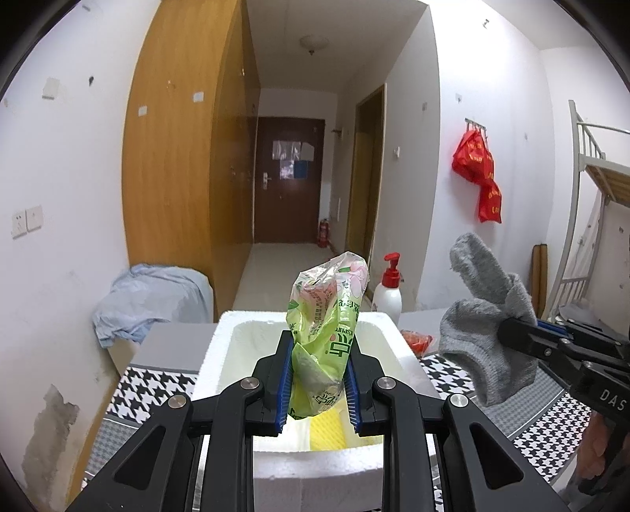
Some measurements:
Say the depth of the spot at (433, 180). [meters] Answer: 1.26
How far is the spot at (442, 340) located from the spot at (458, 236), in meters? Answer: 1.53
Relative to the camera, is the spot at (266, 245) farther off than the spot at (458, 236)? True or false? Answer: True.
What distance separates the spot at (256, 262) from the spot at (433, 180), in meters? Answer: 2.32
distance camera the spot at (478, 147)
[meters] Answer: 1.07
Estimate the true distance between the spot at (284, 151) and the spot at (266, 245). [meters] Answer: 1.51
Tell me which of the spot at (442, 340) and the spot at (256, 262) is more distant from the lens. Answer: spot at (256, 262)
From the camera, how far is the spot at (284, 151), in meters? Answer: 3.38
